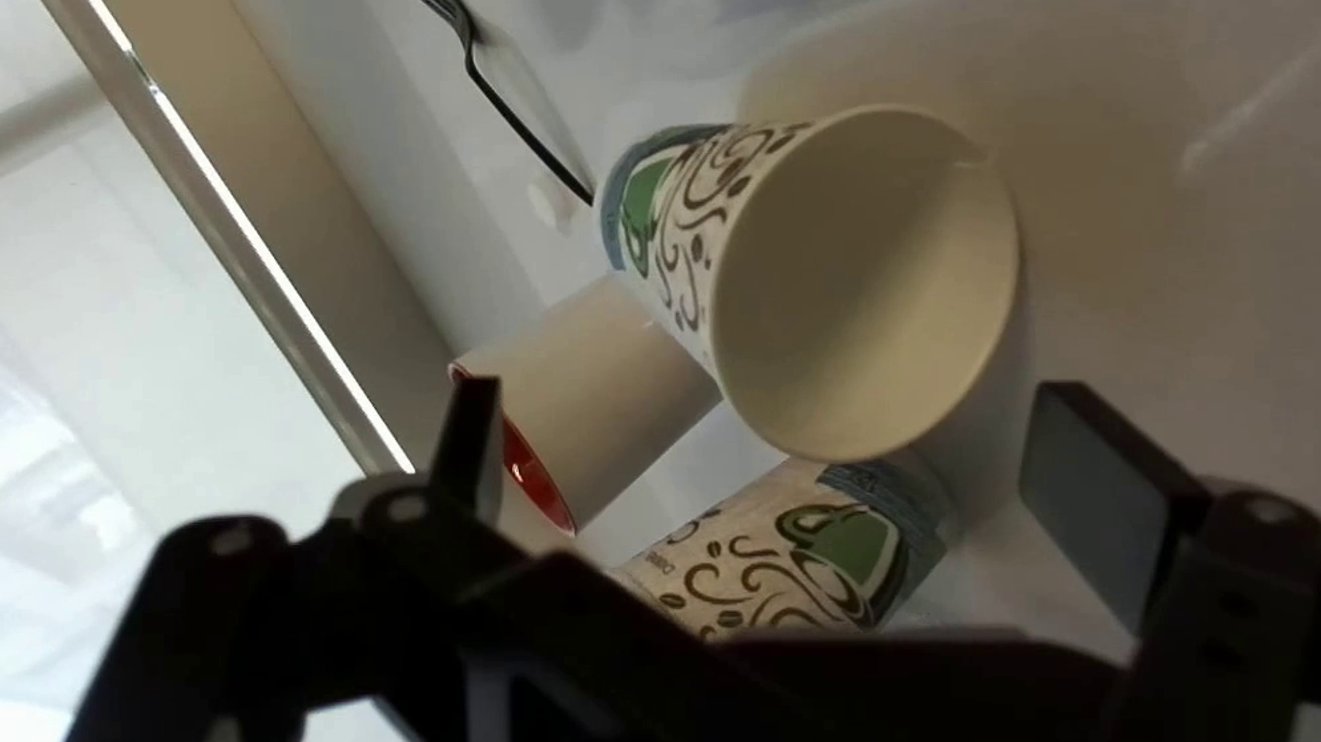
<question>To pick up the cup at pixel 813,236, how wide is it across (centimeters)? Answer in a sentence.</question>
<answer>The estimated width of the cup at pixel 813,236 is 9.6 centimeters.</answer>
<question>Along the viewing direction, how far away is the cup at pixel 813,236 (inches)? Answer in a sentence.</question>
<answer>The cup at pixel 813,236 sits 9.5 inches from the camera.</answer>
